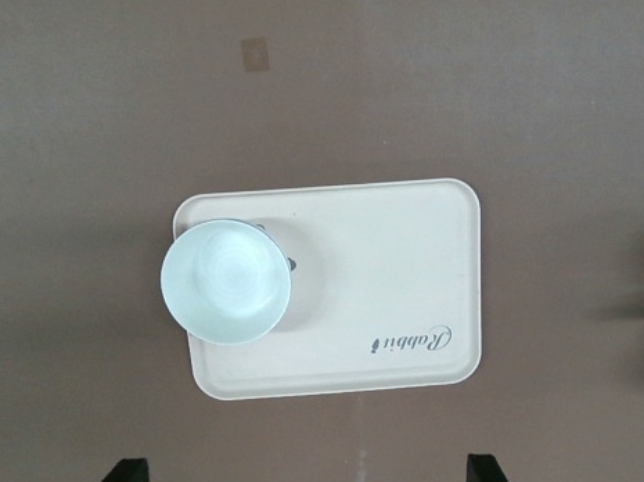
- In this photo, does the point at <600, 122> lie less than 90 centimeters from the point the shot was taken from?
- Yes
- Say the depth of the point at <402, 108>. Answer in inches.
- 20.6 inches
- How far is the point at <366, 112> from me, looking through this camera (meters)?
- 0.525 meters
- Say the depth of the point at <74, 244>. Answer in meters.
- 0.551 meters
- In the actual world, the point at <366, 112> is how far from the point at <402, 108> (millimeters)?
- 35 millimeters
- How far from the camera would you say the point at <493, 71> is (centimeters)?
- 51.7 centimeters
